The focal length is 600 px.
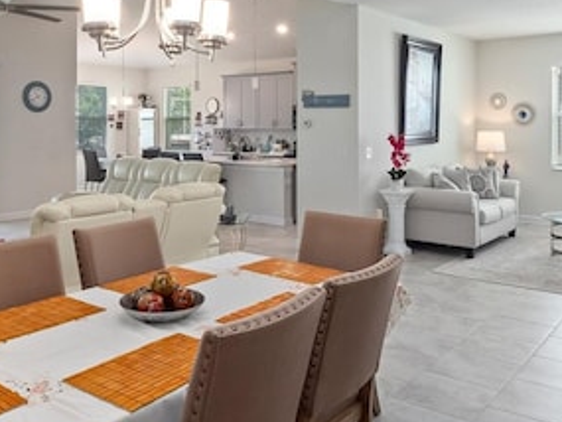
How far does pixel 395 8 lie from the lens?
6.19 meters

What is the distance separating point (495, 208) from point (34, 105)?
587 cm

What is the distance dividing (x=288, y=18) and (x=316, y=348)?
7.15 m

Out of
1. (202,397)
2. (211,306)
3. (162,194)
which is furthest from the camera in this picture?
(162,194)

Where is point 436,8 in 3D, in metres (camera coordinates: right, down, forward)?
(1.65, -2.14, 6.17)

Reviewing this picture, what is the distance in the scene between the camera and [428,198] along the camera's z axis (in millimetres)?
6364

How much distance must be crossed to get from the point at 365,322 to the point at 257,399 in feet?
1.92

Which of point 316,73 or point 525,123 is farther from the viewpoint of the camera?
point 525,123

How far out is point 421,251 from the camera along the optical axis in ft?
21.9

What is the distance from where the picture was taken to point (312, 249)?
3163 millimetres

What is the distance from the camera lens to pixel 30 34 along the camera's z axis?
7.65 meters

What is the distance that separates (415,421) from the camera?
305 cm

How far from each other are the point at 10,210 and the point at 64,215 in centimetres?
454

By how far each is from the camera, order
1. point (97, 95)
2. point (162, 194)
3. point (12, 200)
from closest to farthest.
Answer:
1. point (162, 194)
2. point (12, 200)
3. point (97, 95)

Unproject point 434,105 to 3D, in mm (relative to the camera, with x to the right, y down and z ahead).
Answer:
(1943, -1360, 7590)

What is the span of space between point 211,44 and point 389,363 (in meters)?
2.12

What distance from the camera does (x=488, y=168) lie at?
23.9ft

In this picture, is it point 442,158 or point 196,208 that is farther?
point 442,158

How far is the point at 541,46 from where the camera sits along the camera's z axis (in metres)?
8.07

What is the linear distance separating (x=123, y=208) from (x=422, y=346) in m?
2.15

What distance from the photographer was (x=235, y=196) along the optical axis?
8.59m

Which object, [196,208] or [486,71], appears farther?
[486,71]

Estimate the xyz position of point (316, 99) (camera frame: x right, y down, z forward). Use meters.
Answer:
(0.38, -1.22, 6.42)
